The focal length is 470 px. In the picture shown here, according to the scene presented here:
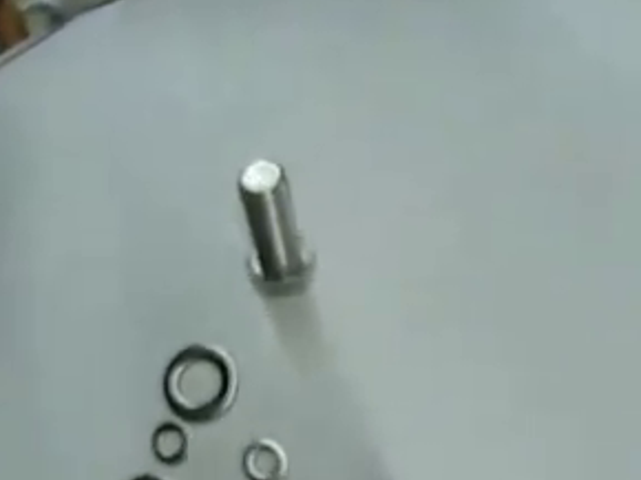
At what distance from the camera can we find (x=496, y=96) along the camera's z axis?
29.8 centimetres

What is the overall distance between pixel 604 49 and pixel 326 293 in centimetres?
34.7

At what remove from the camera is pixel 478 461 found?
0.550 ft

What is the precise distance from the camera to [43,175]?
288 millimetres

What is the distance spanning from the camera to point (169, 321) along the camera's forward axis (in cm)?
21.5

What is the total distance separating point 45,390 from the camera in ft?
0.659

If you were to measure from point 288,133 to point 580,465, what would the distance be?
23.7 cm

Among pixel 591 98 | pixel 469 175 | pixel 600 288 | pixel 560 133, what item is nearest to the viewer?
pixel 600 288

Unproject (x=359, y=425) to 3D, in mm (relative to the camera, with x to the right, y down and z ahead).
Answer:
(15, 75, 181)

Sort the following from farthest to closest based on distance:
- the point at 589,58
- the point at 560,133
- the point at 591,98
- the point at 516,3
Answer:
1. the point at 516,3
2. the point at 589,58
3. the point at 591,98
4. the point at 560,133

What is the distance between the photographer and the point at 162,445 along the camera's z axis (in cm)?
18.2

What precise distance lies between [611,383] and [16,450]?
295 millimetres

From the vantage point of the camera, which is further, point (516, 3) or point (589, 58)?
point (516, 3)

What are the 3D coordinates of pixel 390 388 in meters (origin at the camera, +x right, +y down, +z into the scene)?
(0.029, 0.062, 0.189)

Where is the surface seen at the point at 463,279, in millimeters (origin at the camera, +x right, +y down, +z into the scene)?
(68, 18, 217)

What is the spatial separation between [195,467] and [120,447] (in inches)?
1.52

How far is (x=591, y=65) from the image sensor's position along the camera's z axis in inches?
13.04

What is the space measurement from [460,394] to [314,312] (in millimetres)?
74

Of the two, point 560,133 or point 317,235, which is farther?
point 560,133

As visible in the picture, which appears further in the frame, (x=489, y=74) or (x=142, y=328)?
(x=489, y=74)

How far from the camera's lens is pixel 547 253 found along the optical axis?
0.734 feet

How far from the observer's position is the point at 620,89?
0.314 meters

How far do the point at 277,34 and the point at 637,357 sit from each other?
33.5cm
